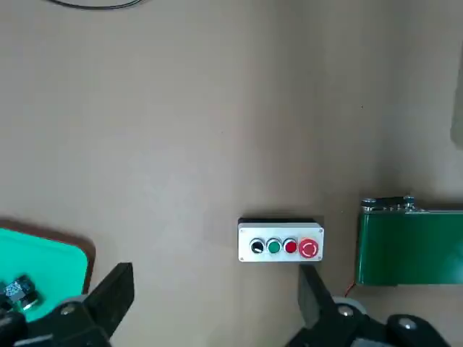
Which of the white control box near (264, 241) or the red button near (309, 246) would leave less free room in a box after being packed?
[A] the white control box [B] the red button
[A] the white control box
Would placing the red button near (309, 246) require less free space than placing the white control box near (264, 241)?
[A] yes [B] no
[A] yes
